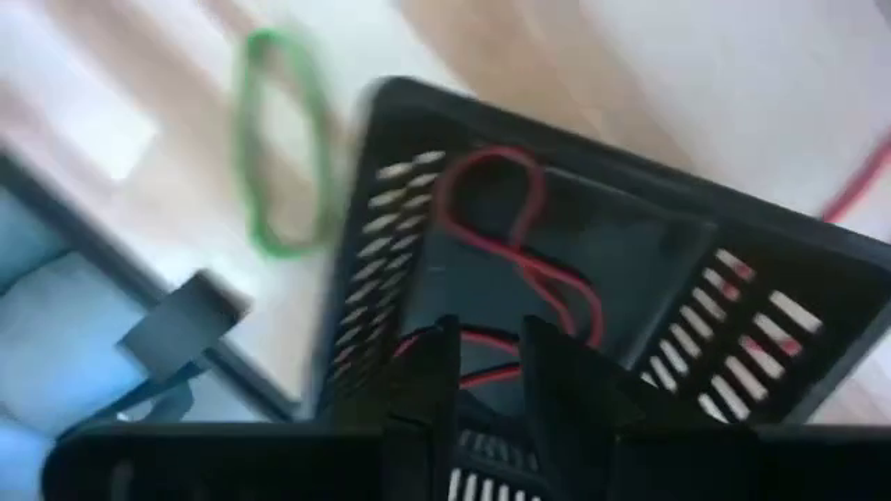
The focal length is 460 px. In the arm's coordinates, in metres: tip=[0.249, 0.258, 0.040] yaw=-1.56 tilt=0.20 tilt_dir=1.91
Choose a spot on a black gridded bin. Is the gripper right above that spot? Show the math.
Black gridded bin: pixel (744, 290)
Where the gripper would land: (506, 252)
Gap right in the image ≈ 0.066 m
Gap up in the image ≈ 0.002 m
Image right, in the arm's axes = (cos(yaw), sin(yaw)) = (cos(-1.56), sin(-1.56)) = (0.011, -1.000)
Image up, in the arm's axes = (-sin(yaw), cos(yaw)) = (1.000, 0.011)
Move = gap right × image right + gap up × image up = 0.066 × (0.011, -1.000) + 0.002 × (1.000, 0.011) = (0.003, -0.066) m
New position = tip + move = (0.249, 0.258) + (0.003, -0.066) = (0.252, 0.192) m
Distance to move = √(0.003² + (-0.066)²) = 0.066 m
Lined up (within 0.02 m)? 0.066 ≥ 0.02, so no
